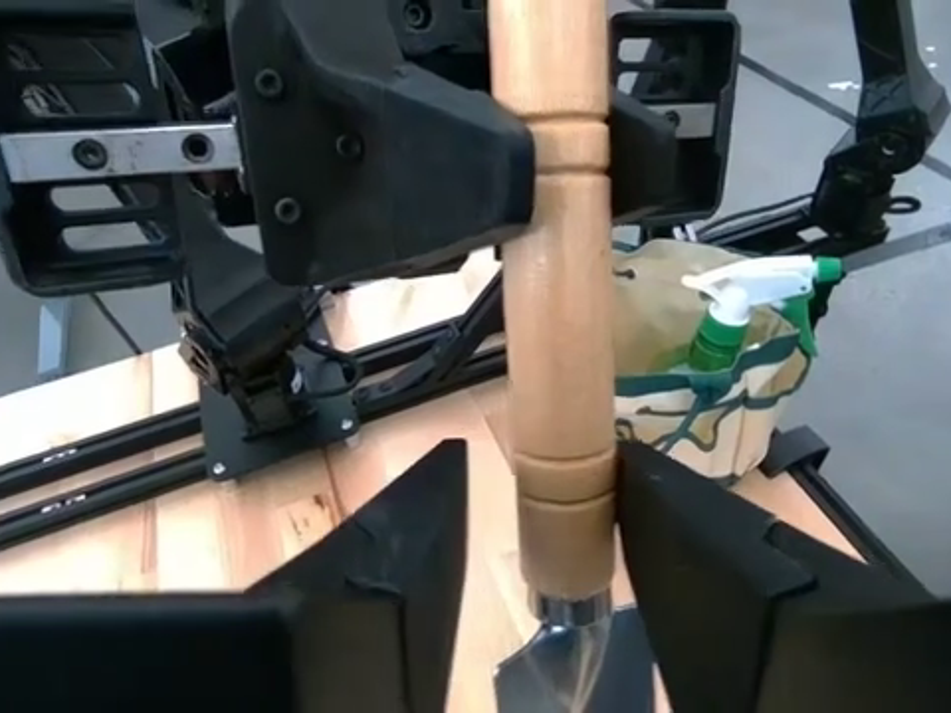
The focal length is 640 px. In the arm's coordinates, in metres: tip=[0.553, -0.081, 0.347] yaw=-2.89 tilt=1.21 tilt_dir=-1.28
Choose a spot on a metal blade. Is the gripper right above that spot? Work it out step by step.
Metal blade: at (555, 656)
Spot straight below the gripper: (546, 474)
Gap right in the image: about -0.001 m
Gap up in the image: about -0.020 m
Image right, in the arm's axes = (cos(yaw), sin(yaw)) = (cos(-2.89), sin(-2.89)) = (-0.969, -0.249)
Image up, in the arm's axes = (-sin(yaw), cos(yaw)) = (0.249, -0.969)
Move = gap right * image right + gap up * image up = -0.001 * (-0.969, -0.249) + (-0.020) * (0.249, -0.969) = (-0.004, 0.020) m
Goal = tip + move = (0.553, -0.081) + (-0.004, 0.020) = (0.549, -0.061) m
Length of the move = sqrt((-0.004)^2 + 0.020^2) = 0.02040 m
Lined up (within 0.02 m)? 0.02040 >= 0.02, so no
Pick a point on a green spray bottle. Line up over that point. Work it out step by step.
Green spray bottle: at (743, 315)
Spot straight below the gripper: (546, 474)
Gap right in the image: about 0.140 m
Gap up in the image: about 0.275 m
Image right, in the arm's axes = (cos(yaw), sin(yaw)) = (cos(-2.89), sin(-2.89)) = (-0.969, -0.249)
Image up, in the arm's axes = (-sin(yaw), cos(yaw)) = (0.249, -0.969)
Move = gap right * image right + gap up * image up = 0.140 * (-0.969, -0.249) + 0.275 * (0.249, -0.969) = (-0.067, -0.301) m
Goal = tip + move = (0.553, -0.081) + (-0.067, -0.301) = (0.486, -0.382) m
Length of the move = sqrt((-0.067)^2 + (-0.301)^2) = 0.308 m
Lined up before moving (within 0.02 m)? 0.308 >= 0.02, so no
